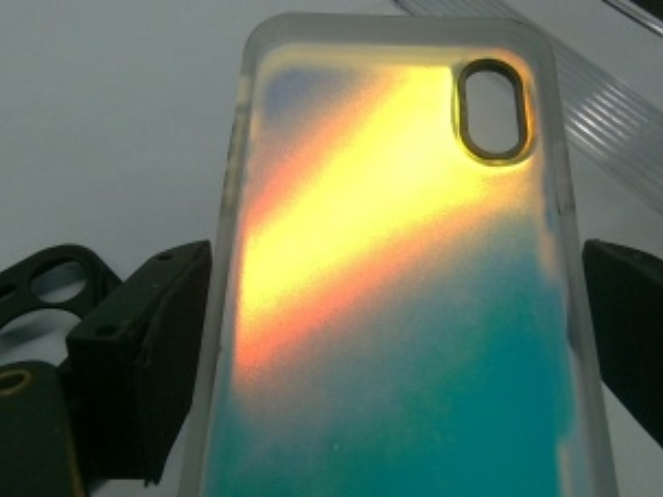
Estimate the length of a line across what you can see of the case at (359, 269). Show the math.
Physical size: about 6.5 cm
Edges: (214, 268), (578, 271)
Size in pixels = sqrt((578 - 214)^2 + (271 - 268)^2) = 364 px
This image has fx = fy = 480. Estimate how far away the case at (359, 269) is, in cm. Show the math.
Distance = focal length * physical size / size in pixels = 480 * 6.5 / 364 = 8.6 cm
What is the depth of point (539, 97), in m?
0.10
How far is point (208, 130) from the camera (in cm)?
23.6
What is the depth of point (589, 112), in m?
0.31
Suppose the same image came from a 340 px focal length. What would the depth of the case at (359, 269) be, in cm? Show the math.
Distance = focal length * physical size / size in pixels = 340 * 6.5 / 364 = 6.1 cm
